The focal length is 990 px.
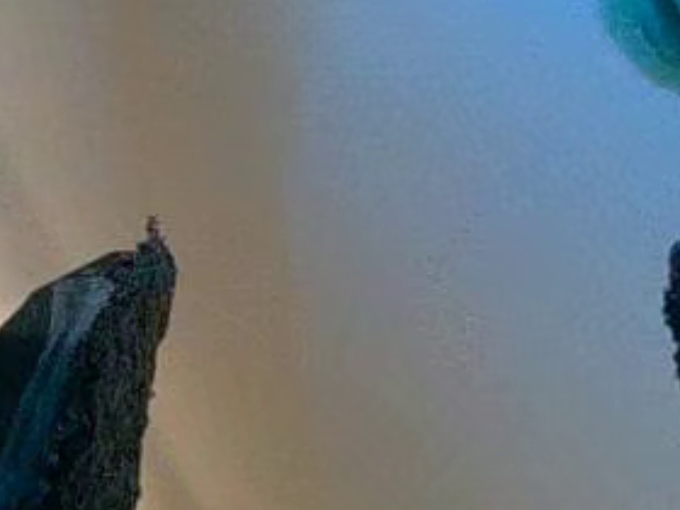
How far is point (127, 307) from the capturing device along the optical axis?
96 millimetres

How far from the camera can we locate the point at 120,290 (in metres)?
0.094

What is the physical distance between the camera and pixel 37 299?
0.303 feet

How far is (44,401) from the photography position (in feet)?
0.264

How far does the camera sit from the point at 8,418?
8.0cm

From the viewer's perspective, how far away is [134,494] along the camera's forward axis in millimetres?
104

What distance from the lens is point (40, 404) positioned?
80 millimetres
